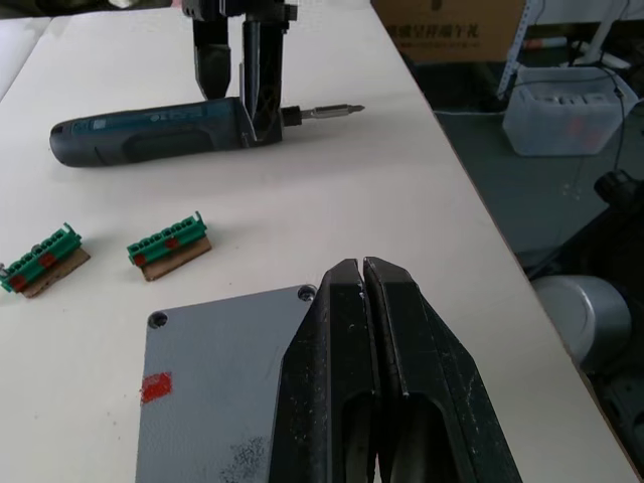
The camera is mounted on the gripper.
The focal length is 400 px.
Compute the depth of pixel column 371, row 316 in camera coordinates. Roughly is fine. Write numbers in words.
Seven centimetres
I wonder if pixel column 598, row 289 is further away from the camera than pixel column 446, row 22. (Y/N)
N
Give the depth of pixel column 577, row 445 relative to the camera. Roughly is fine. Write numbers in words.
Eighteen centimetres
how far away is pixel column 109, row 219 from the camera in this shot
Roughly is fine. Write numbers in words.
Twenty-eight centimetres
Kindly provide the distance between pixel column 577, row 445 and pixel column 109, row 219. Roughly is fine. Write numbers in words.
Thirty-one centimetres
